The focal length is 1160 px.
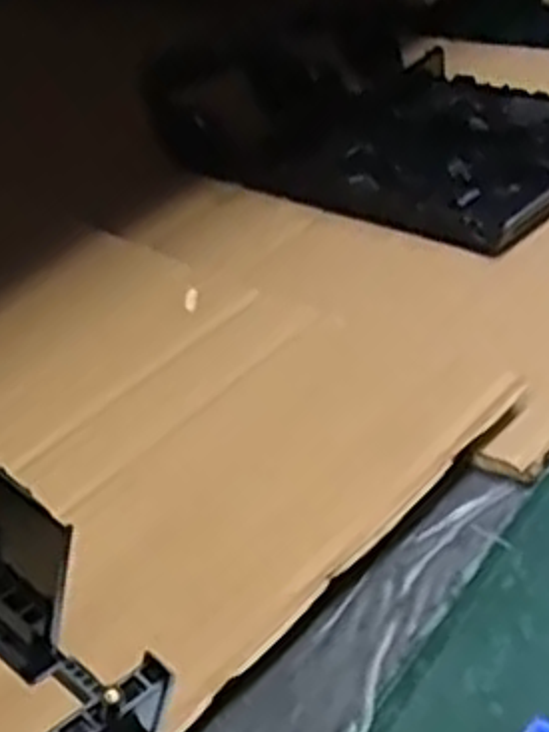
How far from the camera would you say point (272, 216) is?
0.535 meters

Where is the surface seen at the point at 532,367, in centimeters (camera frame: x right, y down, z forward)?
(9.2, 0.1, 41.2)

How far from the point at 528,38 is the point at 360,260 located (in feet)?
0.985

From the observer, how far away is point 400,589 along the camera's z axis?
0.344 metres

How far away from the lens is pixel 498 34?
2.372ft

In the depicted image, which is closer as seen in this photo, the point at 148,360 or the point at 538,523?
the point at 538,523

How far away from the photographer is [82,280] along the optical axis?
49.4 cm

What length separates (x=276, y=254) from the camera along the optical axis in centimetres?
49.8

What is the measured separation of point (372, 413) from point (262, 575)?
3.23 inches

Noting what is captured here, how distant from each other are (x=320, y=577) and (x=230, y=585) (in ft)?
0.084

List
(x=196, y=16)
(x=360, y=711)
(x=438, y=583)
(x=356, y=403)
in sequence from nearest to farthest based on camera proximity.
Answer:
(x=360, y=711)
(x=438, y=583)
(x=356, y=403)
(x=196, y=16)

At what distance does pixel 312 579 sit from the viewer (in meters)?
0.331

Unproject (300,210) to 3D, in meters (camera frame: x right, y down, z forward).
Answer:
(0.012, -0.072, 0.535)

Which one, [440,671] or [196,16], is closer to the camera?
[440,671]

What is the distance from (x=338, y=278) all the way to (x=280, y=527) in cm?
15.5

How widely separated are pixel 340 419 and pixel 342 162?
22.2 centimetres

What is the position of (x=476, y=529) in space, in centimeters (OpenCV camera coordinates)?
(6.3, 5.1, 36.3)

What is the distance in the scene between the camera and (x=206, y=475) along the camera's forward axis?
14.77 inches

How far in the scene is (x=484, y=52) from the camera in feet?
2.365

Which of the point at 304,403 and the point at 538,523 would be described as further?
the point at 304,403

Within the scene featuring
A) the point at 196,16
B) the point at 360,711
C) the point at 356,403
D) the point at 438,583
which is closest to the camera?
the point at 360,711

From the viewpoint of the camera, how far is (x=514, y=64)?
0.705 metres
